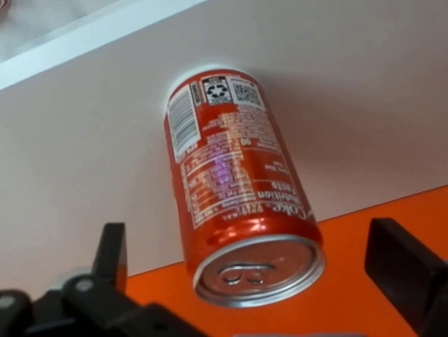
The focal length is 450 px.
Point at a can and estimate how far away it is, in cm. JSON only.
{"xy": [249, 230], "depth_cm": 15.8}
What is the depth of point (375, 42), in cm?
22.0
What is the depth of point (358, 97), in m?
0.25
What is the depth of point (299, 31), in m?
0.21
